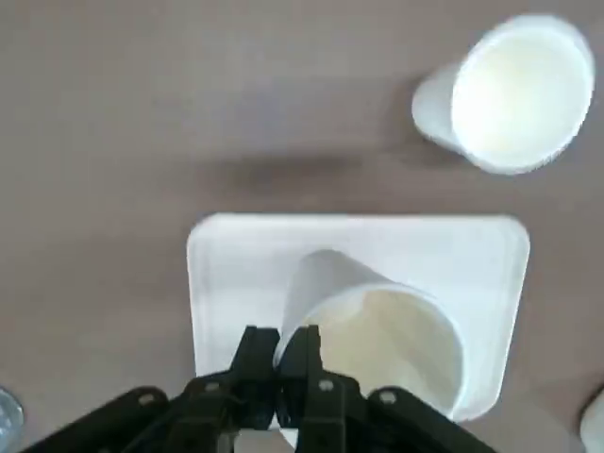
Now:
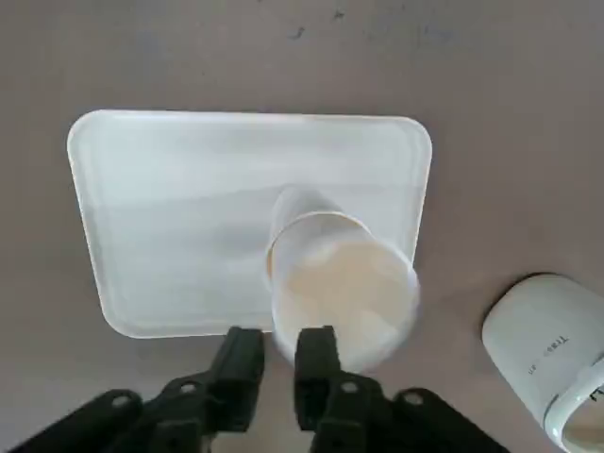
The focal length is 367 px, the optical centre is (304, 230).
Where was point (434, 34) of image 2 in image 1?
hidden
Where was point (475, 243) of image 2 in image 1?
[571, 333]
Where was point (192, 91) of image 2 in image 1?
[302, 191]
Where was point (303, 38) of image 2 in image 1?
[408, 144]
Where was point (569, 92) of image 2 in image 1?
out of view
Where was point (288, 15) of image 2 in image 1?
[396, 125]
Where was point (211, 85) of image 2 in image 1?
[321, 186]
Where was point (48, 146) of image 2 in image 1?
[168, 240]
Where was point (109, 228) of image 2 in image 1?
[214, 315]
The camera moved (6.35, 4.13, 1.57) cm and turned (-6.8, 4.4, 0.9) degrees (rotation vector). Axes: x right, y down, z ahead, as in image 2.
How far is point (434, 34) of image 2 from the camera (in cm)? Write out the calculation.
Same point in image 1: hidden, so can't triangulate
Depth ≈ 29.6 cm
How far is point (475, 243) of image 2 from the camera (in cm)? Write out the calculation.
Same point in image 1: (571, 333)
Lens distortion: small
Corrected for the turn = (571, 333) rotated by (6.8, -4.4, -0.9) degrees = (526, 280)
Shift in x = 526 - 475 = 51 px
Pixels from centre = 526 - 304 = 222 px
Depth = (focal length · move right - pixels from centre · move ahead) / shift = (367 · 6.35 - 222 · 1.57) / 51 = (2330.45 - 348.54) / 51 = 1981.91 / 51 = 38.9 cm
